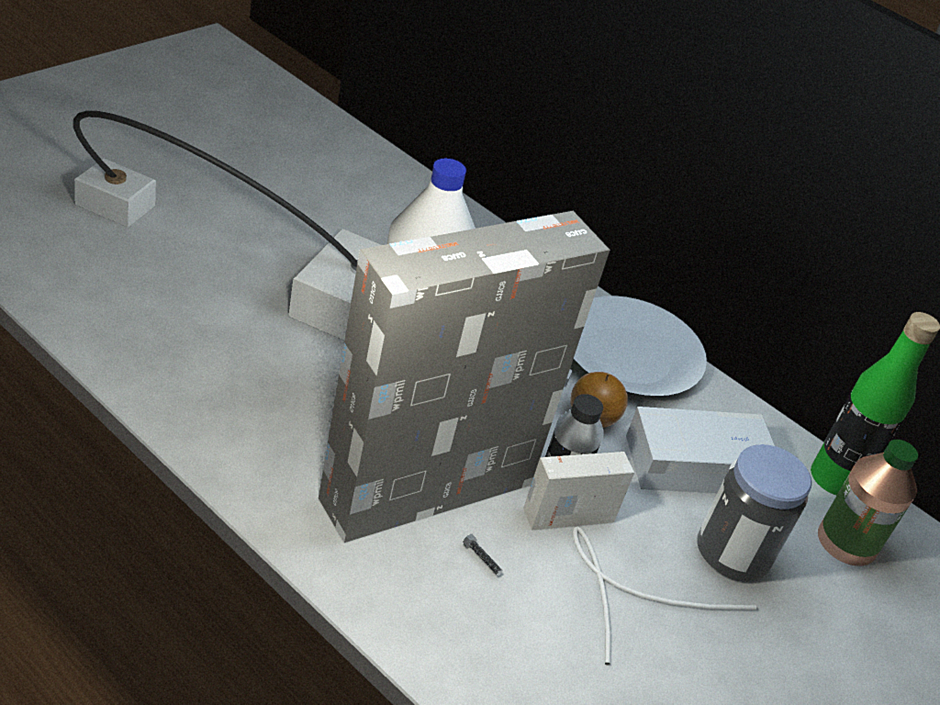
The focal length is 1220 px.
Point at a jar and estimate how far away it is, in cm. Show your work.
Position in the image: (754, 512)
Edges: (724, 573), (785, 451)
Apparent size = sqrt((785 - 724)^2 + (573 - 451)^2) = 136 px
Actual size ≈ 13.7 cm
Depth = focal length * actual size / apparent size = 1220 * 13.7 / 136 = 122.9 cm
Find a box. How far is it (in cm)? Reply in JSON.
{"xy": [454, 367], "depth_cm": 106.7}
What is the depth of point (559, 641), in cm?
112.6
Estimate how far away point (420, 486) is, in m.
1.164
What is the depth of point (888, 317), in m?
1.632
